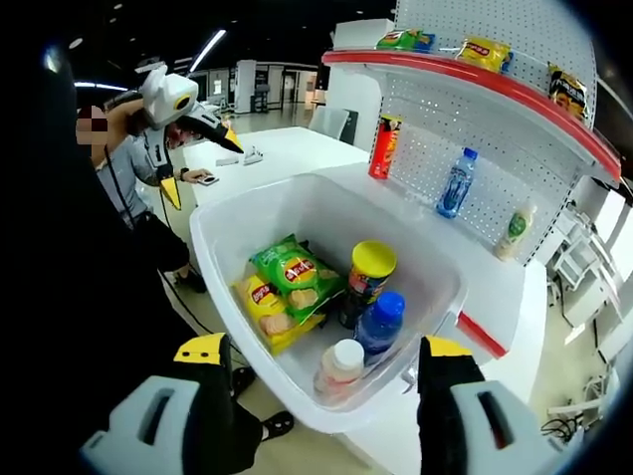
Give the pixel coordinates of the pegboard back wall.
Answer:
[516, 157]

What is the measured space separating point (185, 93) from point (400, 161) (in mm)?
677

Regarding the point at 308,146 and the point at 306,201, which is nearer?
the point at 306,201

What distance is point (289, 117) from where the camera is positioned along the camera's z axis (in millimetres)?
5647

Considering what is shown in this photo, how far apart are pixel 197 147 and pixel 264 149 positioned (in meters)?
0.611

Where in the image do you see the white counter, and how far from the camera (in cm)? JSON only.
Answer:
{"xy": [501, 287], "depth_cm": 32.7}

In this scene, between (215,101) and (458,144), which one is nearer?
(458,144)

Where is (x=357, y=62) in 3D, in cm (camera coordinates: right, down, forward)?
(8.6, -38.9, 33.8)

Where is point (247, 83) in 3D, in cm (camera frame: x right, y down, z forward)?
(-234.5, -506.8, 527.4)

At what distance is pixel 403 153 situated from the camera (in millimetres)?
643

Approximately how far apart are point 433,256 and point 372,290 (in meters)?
0.115

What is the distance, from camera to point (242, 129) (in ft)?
14.551

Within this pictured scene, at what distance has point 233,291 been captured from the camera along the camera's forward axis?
1.496 ft

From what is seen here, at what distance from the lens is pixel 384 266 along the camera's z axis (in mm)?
302

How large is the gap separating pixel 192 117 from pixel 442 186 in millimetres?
678

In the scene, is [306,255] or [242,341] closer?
[242,341]

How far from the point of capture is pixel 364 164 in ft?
2.423

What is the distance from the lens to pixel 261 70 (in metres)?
5.187

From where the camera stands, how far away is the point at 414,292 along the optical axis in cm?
34.3
